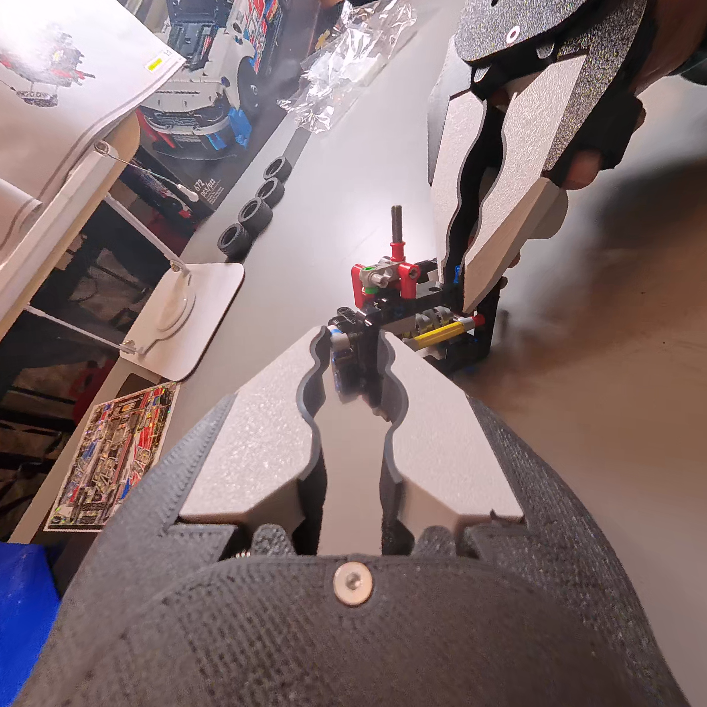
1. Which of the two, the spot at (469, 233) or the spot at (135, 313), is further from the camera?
The spot at (135, 313).
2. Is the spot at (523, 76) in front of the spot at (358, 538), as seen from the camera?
Yes.
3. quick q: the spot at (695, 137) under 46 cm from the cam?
Yes.
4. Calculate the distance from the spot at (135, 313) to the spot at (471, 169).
Roughly 271.5 cm.
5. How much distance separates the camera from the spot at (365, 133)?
Roughly 40.8 cm.
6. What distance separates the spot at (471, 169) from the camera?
Roughly 16.4 cm.
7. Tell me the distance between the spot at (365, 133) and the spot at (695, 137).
Roughly 31.7 cm.
